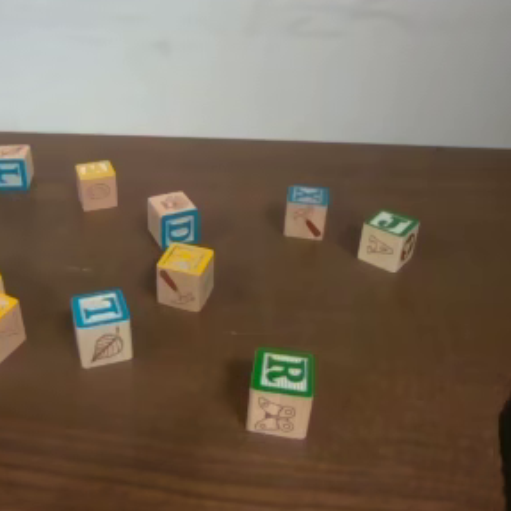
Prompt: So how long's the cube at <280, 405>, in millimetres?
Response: 41 mm

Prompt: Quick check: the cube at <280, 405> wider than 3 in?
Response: Nope

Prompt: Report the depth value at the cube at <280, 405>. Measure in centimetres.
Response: 28.2 cm

